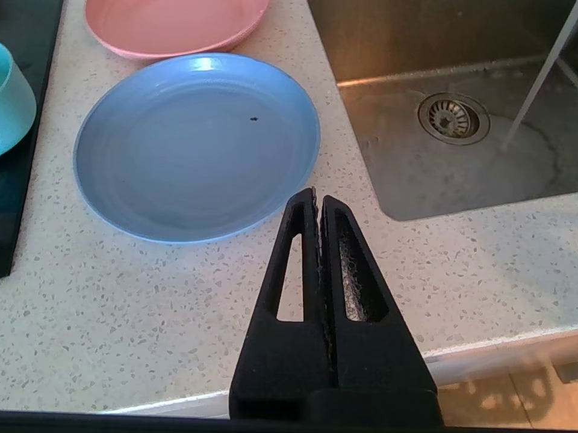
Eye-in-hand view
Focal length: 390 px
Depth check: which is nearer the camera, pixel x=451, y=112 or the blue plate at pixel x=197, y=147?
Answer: blue plate at pixel x=197, y=147
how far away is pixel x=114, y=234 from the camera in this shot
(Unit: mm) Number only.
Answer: 305
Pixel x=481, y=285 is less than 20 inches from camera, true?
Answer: Yep.
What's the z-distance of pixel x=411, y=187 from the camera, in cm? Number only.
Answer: 59.4
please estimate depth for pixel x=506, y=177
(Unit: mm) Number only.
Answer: 607
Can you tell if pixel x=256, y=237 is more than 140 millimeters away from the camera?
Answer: Yep.
